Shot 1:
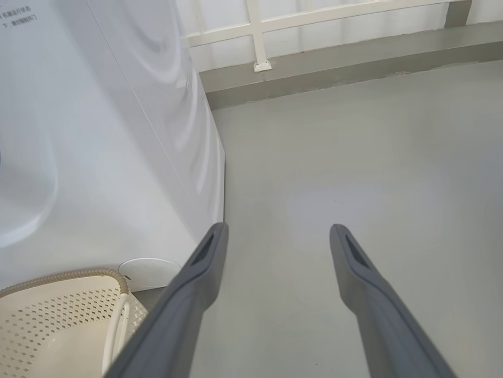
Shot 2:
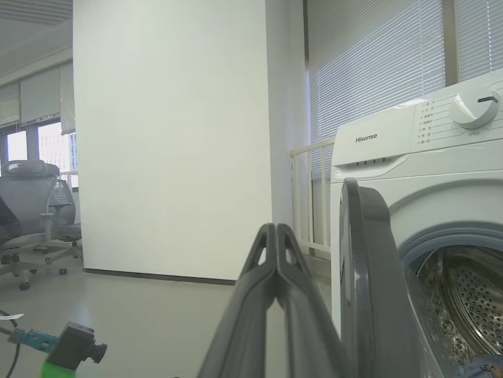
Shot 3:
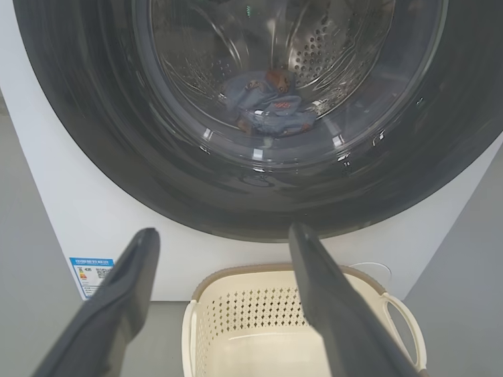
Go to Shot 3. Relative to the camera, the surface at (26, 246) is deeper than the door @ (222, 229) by 25 centimeters.
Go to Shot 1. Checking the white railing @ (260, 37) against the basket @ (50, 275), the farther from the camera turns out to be the white railing.
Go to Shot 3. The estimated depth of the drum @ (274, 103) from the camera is 44 centimeters.
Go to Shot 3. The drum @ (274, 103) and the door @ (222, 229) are 18 centimeters apart.
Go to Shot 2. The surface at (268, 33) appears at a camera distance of 154 centimeters.
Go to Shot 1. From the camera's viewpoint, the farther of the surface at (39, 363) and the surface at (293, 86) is the surface at (293, 86).
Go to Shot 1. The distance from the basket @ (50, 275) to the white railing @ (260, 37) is 94 centimeters.
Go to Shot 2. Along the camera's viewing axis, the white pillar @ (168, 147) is 189 centimeters out.
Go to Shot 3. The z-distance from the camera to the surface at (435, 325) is 60 centimeters.
